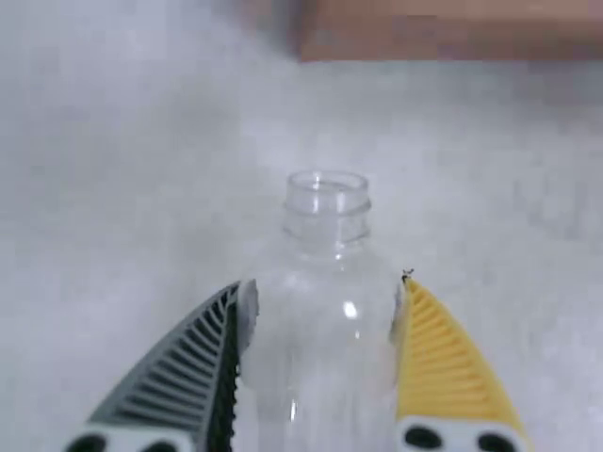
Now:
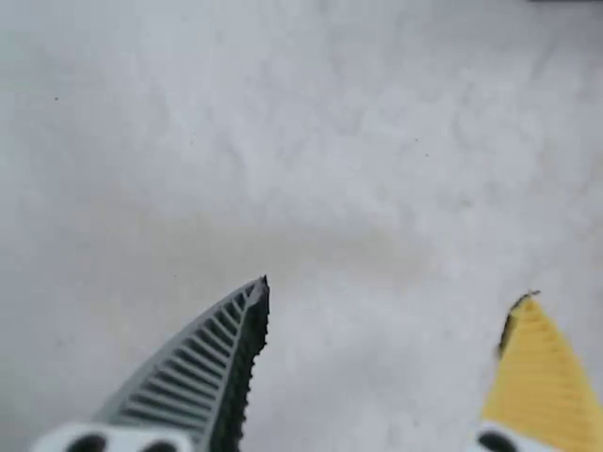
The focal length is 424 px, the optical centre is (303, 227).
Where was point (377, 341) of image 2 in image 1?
hidden
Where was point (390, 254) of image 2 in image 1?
hidden
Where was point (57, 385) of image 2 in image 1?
out of view
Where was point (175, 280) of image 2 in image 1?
out of view
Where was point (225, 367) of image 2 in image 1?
on the gripper
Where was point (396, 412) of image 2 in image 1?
out of view
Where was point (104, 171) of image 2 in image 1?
out of view
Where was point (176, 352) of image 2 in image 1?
on the gripper
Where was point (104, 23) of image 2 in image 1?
out of view
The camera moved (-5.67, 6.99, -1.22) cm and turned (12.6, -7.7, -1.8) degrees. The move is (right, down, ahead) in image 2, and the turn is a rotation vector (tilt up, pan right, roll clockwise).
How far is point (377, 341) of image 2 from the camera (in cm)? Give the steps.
In image 1: hidden, so can't triangulate
Depth by eye: about 16.2 cm
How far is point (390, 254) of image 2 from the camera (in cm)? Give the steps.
In image 1: hidden, so can't triangulate
Depth by eye: about 16.3 cm
